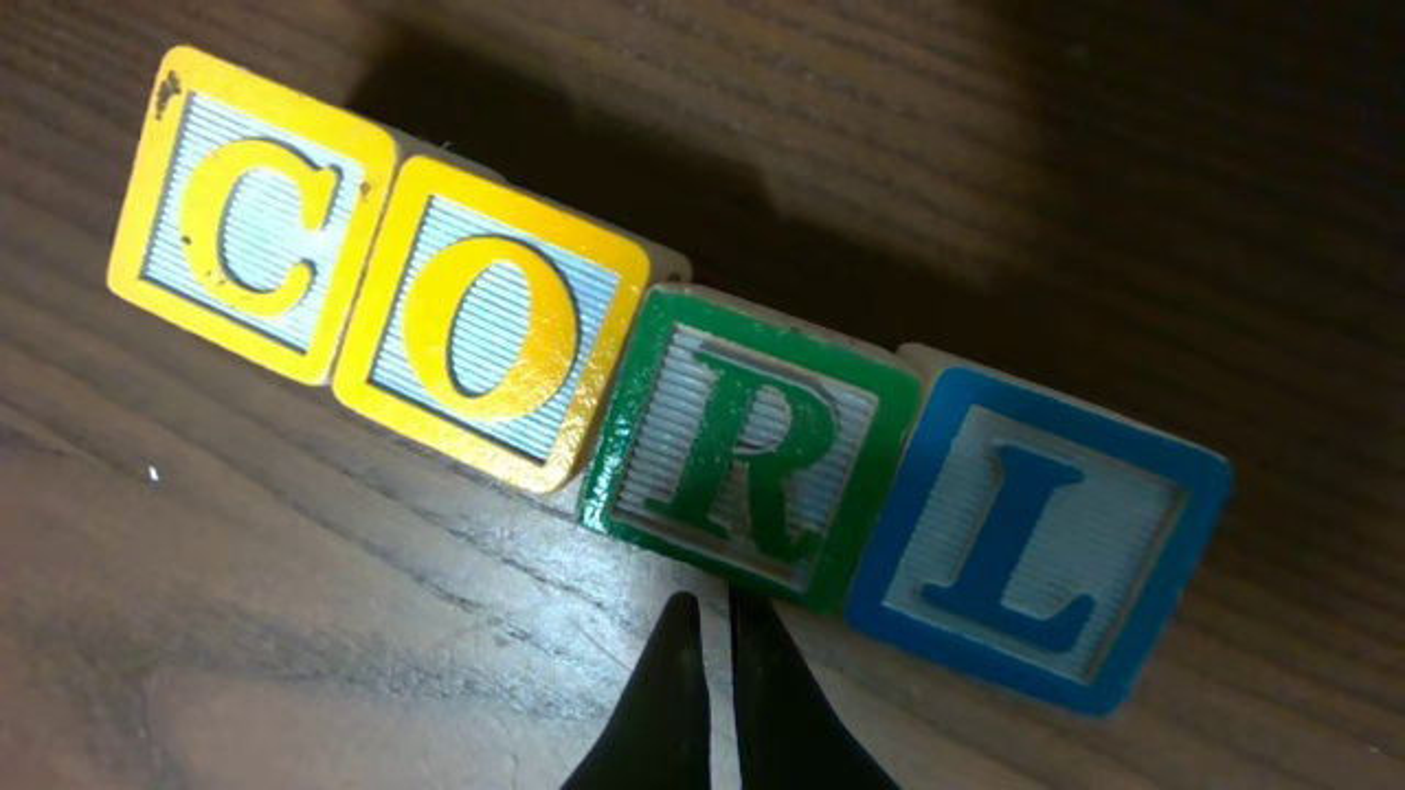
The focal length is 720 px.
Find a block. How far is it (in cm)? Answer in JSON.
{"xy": [1046, 525], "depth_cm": 7.2}
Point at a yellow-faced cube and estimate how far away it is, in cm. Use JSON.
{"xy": [266, 167], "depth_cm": 7.9}
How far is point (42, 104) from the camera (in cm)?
11.5
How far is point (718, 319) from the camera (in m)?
0.074
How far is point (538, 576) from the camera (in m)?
0.113
